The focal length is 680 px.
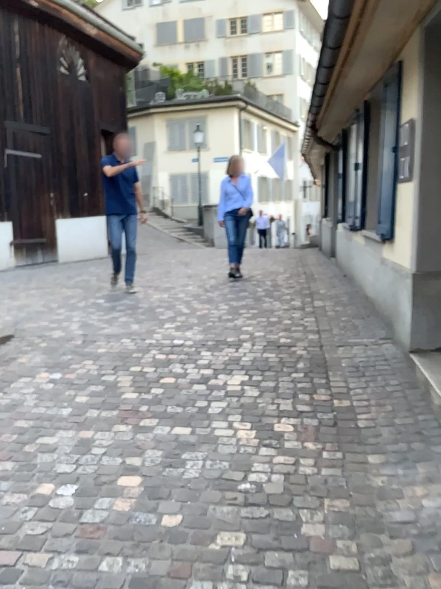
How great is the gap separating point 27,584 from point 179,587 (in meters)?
0.50

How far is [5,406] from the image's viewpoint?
3843 mm

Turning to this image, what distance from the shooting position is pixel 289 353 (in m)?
4.85

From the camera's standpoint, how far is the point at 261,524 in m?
2.52

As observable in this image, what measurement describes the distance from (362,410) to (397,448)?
520 millimetres

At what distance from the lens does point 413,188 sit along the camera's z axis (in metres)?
4.24

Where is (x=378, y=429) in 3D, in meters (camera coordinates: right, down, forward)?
(0.77, 0.66, 3.35)

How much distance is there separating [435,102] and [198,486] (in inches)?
106

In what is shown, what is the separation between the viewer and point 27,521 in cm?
257

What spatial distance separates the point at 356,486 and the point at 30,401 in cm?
204

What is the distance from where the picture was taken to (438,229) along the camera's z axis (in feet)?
13.6

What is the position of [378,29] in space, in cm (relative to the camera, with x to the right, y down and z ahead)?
(101, -169, 444)

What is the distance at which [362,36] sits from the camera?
4642 millimetres

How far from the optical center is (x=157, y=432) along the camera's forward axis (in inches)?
135

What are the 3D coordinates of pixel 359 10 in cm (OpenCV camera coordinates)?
(81, -166, 407)

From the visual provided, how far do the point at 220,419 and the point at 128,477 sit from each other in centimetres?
77

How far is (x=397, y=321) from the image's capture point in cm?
468
